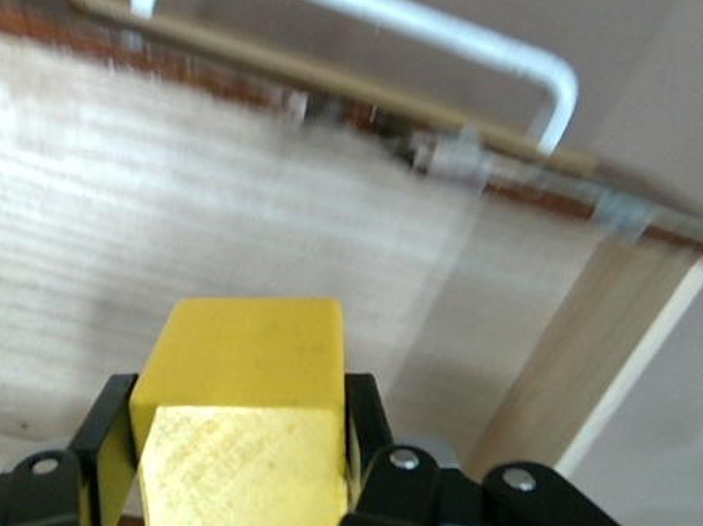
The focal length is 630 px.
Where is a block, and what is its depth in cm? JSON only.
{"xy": [237, 406], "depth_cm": 13.3}
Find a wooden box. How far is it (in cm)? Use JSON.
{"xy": [44, 180], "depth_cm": 26.0}
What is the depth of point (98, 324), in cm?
29.1
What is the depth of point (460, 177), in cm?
19.7
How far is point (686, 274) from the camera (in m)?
0.245
